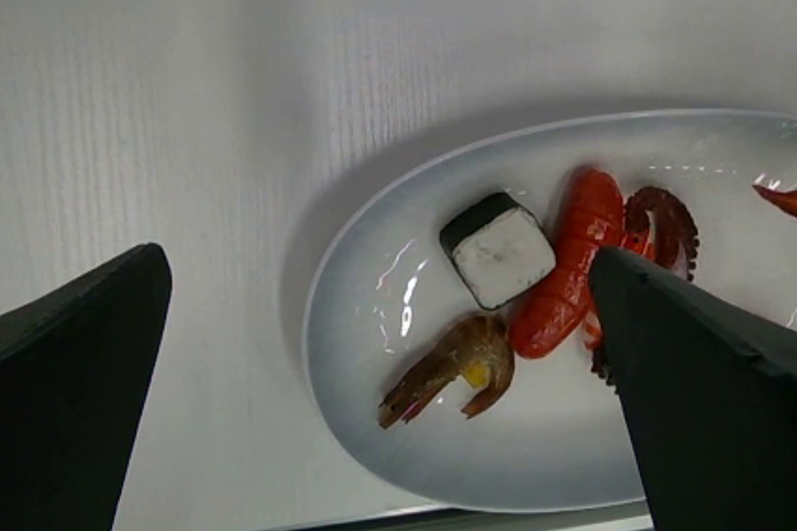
When passing the shrimp near (448, 371) over to the red sausage near (575, 258), does the object travel leftward in the photo? no
To have a horizontal scan of the image reach the red sausage near (575, 258) before the shrimp near (448, 371), should it begin at the left or right edge? right
